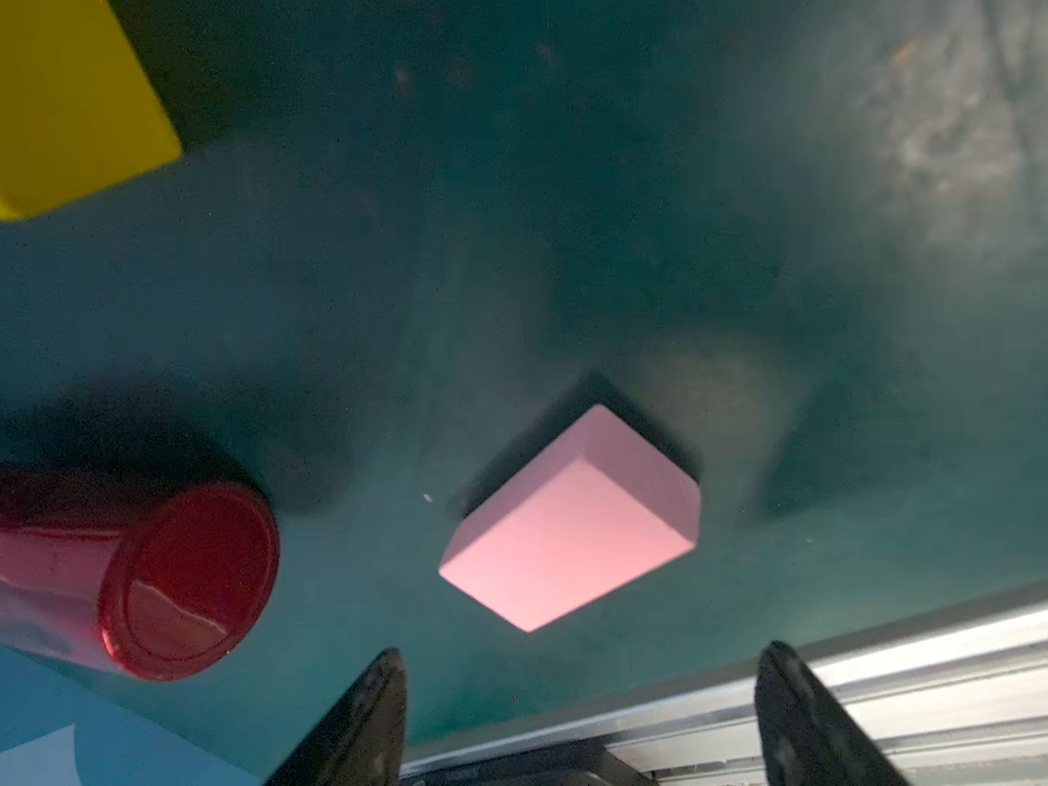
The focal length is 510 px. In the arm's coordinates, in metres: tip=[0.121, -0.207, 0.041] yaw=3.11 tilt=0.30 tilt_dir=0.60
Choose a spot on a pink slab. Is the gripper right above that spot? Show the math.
Pink slab: at (572, 520)
Going straight down, the gripper lands at: (599, 568)
Offset right in the image ≈ -0.006 m
Offset up in the image ≈ 0.014 m
Image right, in the arm's axes = (cos(yaw), sin(yaw)) = (cos(3.11), sin(3.11)) = (-1.000, 0.032)
Image up, in the arm's axes = (-sin(yaw), cos(yaw)) = (-0.032, -1.000)
Move = offset right · image right + offset up · image up = -0.006 · (-1.000, 0.032) + 0.014 · (-0.032, -1.000) = (0.006, -0.014) m
New position = tip + move = (0.121, -0.207) + (0.006, -0.014) = (0.127, -0.221) m
Distance to move = √(0.006² + (-0.014)²) = 0.015 m
Lined up (within 0.02 m)? 0.015 < 0.02, so yes
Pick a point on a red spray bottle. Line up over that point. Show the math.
Red spray bottle: at (73, 567)
Going straight down, the gripper lands at: (599, 568)
Offset right in the image ≈ -0.122 m
Offset up in the image ≈ -0.008 m
Image right, in the arm's axes = (cos(yaw), sin(yaw)) = (cos(3.11), sin(3.11)) = (-1.000, 0.032)
Image up, in the arm's axes = (-sin(yaw), cos(yaw)) = (-0.032, -1.000)
Move = offset right · image right + offset up · image up = -0.122 · (-1.000, 0.032) + (-0.008) · (-0.032, -1.000) = (0.122, 0.004) m
New position = tip + move = (0.121, -0.207) + (0.122, 0.004) = (0.243, -0.203) m
Distance to move = √(0.122² + 0.004²) = 0.122 m
Lined up to begin with (within 0.02 m)? 0.122 ≥ 0.02, so no
